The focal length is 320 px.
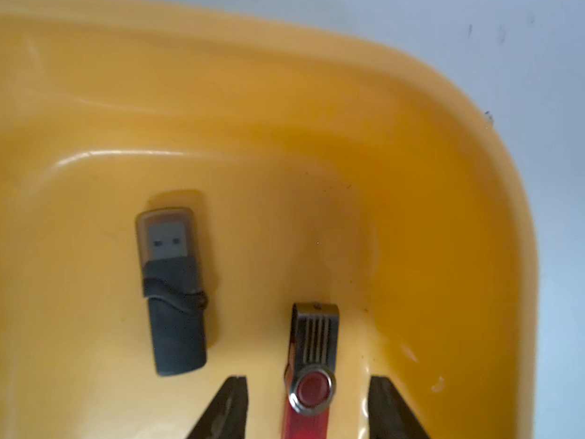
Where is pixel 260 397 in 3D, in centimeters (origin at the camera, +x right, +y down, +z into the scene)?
(-1.2, 6.6, 12.7)

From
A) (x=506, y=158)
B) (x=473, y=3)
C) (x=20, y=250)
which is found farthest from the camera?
(x=473, y=3)

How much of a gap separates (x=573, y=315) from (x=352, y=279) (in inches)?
4.87

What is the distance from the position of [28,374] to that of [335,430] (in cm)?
11.7

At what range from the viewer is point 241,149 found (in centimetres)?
12.1

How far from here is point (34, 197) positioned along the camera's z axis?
110 millimetres

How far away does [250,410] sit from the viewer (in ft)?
0.41

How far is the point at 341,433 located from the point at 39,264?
0.13 meters

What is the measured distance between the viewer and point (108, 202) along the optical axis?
0.376 ft

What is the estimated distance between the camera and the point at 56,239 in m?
0.11

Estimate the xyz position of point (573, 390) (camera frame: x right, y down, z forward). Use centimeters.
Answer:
(14.5, 8.2, 16.1)

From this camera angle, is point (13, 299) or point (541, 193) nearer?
point (13, 299)

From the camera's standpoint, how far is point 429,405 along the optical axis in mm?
111

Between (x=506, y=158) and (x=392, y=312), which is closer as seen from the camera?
(x=506, y=158)

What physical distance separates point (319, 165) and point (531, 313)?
0.08 metres

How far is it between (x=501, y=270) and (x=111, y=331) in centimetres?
12.7

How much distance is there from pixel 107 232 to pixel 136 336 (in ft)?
0.12

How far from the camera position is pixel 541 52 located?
15.3cm

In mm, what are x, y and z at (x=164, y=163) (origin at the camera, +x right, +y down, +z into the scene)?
(-47, -19, 118)

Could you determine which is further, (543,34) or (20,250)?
(543,34)

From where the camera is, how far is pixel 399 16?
0.14 meters

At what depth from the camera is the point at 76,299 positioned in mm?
114

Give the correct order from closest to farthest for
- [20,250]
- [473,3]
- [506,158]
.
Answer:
[506,158] < [20,250] < [473,3]
